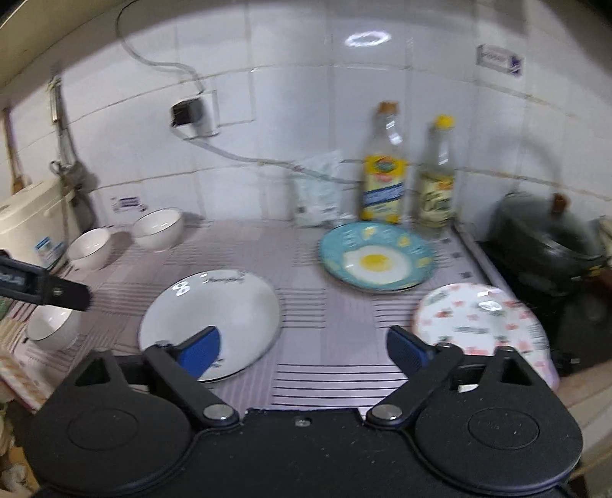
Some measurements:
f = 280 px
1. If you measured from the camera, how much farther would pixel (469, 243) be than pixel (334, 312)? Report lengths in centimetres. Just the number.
12.2
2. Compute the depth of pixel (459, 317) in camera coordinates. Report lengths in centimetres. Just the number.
35.6
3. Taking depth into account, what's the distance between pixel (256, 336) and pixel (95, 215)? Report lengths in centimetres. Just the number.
64.3
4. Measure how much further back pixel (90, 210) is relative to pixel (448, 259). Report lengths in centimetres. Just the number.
15.0
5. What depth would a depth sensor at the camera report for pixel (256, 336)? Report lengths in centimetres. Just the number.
35.1
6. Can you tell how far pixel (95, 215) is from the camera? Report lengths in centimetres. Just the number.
64.1
